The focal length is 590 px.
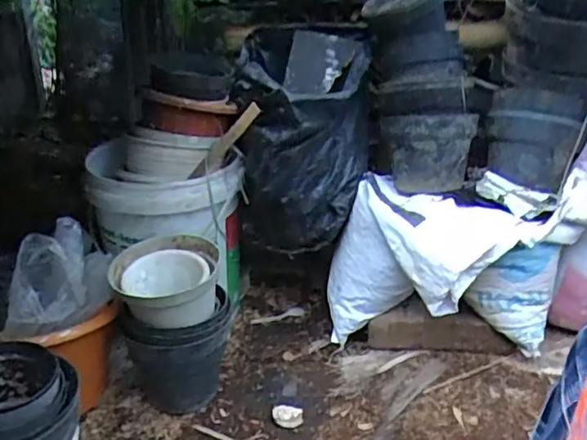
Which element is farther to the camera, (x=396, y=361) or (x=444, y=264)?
(x=396, y=361)

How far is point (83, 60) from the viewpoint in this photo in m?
2.096

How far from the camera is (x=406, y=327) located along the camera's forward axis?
1.112 meters

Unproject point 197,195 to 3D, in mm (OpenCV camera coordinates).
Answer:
(-170, -43, 1037)

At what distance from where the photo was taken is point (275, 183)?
106.8 cm

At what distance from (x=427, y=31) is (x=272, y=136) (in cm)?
35.3

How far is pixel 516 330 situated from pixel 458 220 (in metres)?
0.245

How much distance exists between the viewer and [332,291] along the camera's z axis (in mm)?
1176

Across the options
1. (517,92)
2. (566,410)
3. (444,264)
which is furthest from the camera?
(517,92)

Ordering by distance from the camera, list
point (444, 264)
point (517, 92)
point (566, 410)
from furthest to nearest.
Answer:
point (517, 92), point (444, 264), point (566, 410)

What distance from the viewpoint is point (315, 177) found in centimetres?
108.3

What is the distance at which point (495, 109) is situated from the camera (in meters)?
1.117

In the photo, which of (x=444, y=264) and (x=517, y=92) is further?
(x=517, y=92)

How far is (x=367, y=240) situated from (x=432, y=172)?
0.174m

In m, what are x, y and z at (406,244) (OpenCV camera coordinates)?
(0.194, 0.041, 1.008)

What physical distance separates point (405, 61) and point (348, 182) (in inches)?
9.77

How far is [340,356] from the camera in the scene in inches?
45.12

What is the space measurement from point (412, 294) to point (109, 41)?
1310 millimetres

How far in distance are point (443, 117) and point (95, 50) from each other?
1.381 m

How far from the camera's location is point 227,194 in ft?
3.537

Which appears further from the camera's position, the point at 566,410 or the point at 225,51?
the point at 225,51

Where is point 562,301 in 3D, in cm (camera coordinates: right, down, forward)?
(51.5, 15.6, 112.6)

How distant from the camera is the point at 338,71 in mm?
1170
